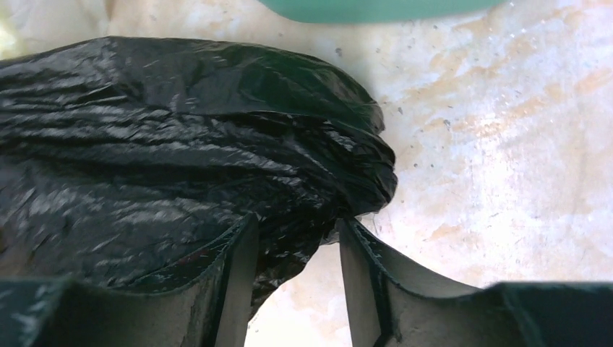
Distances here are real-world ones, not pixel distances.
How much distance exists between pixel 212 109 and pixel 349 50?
0.10 metres

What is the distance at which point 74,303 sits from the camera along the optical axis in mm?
35

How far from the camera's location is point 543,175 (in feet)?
0.60

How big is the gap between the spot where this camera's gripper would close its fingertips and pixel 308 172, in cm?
2.6

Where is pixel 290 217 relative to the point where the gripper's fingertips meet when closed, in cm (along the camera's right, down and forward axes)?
(-0.4, 0.2, 1.8)

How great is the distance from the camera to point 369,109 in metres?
0.17

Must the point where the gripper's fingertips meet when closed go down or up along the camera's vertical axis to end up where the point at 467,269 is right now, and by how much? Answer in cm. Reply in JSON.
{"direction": "down", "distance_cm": 4.1}

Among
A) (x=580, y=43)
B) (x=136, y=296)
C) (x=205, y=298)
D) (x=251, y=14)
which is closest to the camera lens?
(x=136, y=296)

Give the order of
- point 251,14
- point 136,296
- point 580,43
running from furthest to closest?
point 251,14 → point 580,43 → point 136,296

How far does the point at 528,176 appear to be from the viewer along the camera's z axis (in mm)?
186

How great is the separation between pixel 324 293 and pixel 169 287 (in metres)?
0.19

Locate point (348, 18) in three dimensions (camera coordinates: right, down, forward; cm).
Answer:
(2.8, -10.3, 20.4)

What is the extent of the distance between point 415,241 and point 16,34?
38.8 cm

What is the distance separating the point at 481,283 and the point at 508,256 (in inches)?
0.97

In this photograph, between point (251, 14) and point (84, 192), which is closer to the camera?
point (84, 192)

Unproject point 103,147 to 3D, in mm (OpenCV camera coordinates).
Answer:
(-121, -17, 184)

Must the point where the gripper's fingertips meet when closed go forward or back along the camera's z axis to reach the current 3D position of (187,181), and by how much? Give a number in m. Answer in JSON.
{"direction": "forward", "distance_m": 0.028}

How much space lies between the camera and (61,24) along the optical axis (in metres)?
0.26

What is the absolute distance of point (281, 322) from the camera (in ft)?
0.83

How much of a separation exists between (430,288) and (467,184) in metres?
0.15

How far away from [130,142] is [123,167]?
16 mm

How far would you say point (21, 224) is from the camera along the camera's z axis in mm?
184

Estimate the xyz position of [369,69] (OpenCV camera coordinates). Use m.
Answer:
(0.041, -0.070, 0.205)

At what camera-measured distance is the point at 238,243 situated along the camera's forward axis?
4.07 inches

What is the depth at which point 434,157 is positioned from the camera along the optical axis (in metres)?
0.20

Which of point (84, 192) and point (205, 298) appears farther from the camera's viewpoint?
point (84, 192)
